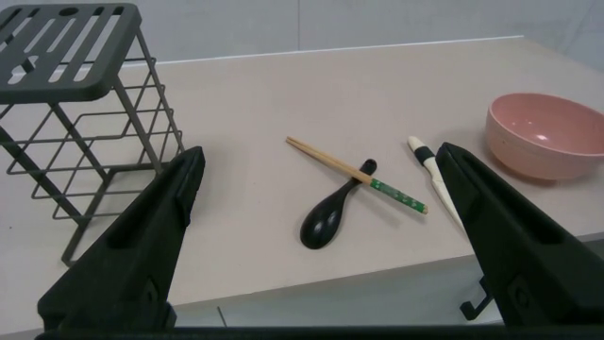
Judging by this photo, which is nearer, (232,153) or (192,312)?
(192,312)

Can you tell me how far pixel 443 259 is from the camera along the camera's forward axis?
0.996 ft

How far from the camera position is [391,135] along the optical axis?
1.529ft

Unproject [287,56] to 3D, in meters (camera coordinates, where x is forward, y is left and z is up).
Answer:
(0.715, 0.026, 0.274)

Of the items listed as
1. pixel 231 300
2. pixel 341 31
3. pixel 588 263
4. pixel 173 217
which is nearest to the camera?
pixel 588 263

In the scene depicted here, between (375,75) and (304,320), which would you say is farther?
(375,75)

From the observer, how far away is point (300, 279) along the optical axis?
29.0 cm

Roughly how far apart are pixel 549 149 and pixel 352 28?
1.705ft

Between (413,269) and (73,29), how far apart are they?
0.368 m

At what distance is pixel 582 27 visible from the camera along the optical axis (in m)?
0.847

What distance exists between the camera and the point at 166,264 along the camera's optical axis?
89 mm

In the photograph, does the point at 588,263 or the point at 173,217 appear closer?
the point at 588,263

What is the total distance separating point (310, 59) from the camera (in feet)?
2.293

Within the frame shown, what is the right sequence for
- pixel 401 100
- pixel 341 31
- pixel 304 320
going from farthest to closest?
pixel 341 31 > pixel 401 100 > pixel 304 320

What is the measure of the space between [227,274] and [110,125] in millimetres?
353

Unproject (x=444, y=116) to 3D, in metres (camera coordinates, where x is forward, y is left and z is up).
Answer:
(0.509, -0.243, 0.096)

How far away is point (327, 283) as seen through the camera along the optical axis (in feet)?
0.954

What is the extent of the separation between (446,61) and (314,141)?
442 millimetres

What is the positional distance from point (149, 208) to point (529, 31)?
1.068 m

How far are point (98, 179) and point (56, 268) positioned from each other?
0.408 ft

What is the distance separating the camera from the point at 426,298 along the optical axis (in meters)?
0.402

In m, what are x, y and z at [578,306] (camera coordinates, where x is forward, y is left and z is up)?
(0.061, -0.057, -0.027)

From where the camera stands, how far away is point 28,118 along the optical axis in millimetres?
513
